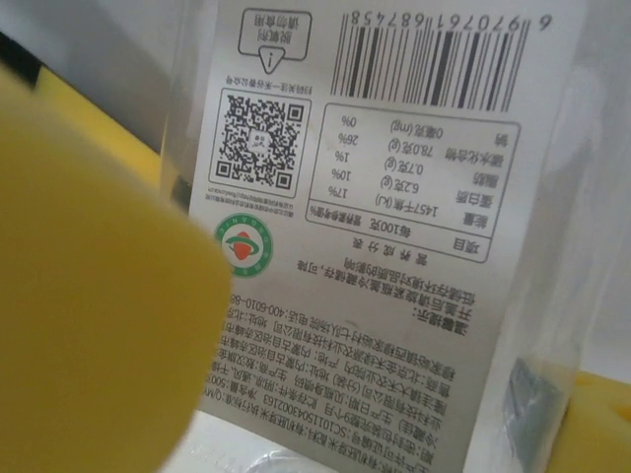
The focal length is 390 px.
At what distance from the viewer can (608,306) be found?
0.117 metres

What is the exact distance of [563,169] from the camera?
0.376 ft

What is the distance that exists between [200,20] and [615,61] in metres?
0.125

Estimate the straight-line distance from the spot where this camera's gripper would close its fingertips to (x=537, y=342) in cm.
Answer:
7.3

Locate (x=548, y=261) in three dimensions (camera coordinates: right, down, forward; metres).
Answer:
(0.072, 0.008, 0.118)

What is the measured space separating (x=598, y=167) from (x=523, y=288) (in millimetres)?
42

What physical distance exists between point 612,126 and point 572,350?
68 mm

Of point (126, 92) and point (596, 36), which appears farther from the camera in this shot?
point (126, 92)

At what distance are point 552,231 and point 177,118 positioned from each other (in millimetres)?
125

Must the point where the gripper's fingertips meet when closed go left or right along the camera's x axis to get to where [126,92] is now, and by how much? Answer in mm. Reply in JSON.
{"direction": "left", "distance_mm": 65}

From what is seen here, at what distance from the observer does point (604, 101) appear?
111 mm

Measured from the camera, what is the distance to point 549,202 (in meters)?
0.116

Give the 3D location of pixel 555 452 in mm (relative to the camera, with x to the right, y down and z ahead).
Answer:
(45, 41, 72)

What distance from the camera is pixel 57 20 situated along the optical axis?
0.431 ft

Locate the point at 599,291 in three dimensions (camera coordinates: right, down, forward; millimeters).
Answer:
(87, 17, 117)

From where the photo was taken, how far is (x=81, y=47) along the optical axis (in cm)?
13.1

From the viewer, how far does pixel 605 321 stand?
11.7 cm

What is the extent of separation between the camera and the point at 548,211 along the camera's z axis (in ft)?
0.382

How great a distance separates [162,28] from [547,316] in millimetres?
154

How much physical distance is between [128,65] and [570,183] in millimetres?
146

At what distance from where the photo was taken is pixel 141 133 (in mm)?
132

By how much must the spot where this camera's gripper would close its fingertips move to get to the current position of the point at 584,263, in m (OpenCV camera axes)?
(0.081, -0.025, 0.023)
